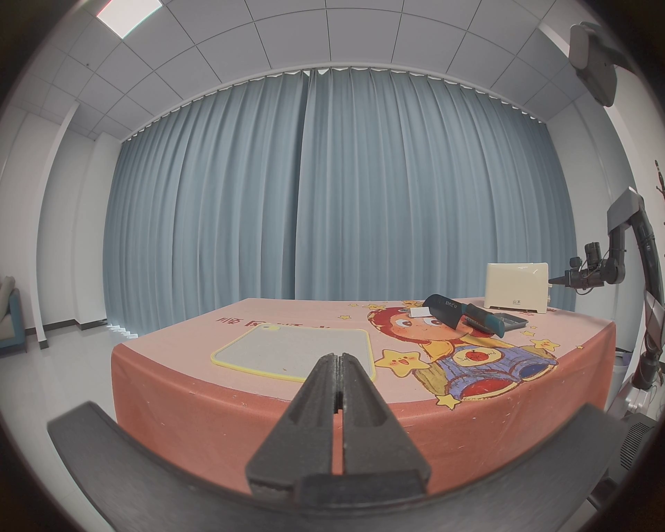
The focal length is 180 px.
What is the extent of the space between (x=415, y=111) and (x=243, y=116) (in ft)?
4.95

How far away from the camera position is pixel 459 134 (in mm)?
1140

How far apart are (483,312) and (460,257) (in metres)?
1.11

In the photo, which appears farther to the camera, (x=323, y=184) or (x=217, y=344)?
(x=323, y=184)

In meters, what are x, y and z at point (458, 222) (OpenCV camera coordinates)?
(0.950, -0.321, 1.167)

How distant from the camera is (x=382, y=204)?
118.6 cm

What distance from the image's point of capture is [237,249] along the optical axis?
4.101ft

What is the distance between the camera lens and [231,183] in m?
1.25

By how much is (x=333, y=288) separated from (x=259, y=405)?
1068 millimetres

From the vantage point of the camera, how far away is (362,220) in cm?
119.4

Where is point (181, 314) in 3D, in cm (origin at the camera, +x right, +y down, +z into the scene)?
(-136.0, 44.2, 131.4)

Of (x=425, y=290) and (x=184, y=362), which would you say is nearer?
(x=184, y=362)

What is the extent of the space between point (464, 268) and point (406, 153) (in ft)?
3.17

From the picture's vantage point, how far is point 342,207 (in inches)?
47.77

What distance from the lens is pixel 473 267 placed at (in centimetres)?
115.9

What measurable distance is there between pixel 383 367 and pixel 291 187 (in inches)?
49.04

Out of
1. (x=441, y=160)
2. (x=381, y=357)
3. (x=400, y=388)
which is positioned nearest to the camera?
(x=400, y=388)

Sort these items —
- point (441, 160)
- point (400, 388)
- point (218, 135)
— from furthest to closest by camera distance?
point (218, 135) → point (441, 160) → point (400, 388)

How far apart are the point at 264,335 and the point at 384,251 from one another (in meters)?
1.01

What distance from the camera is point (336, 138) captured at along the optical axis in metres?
1.19

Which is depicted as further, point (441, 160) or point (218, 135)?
point (218, 135)

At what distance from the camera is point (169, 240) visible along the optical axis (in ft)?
4.25

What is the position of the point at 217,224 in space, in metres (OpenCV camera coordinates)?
(-0.886, -0.319, 1.248)
